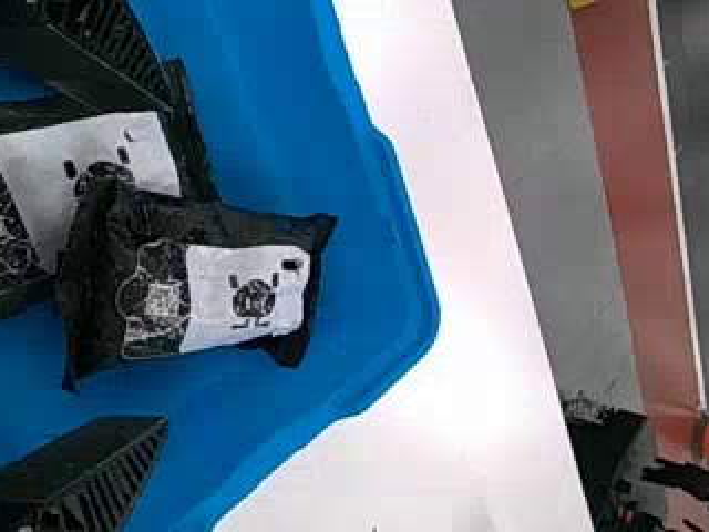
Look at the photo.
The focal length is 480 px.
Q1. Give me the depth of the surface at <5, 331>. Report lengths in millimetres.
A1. 208 millimetres.

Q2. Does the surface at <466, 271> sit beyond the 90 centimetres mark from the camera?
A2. No.

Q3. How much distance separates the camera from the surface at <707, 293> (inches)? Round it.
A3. 133 inches.

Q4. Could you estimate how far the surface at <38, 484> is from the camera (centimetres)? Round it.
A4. 12 centimetres.

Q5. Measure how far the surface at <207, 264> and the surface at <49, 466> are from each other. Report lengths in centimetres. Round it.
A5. 11 centimetres.

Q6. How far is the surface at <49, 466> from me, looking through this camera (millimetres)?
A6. 125 millimetres.

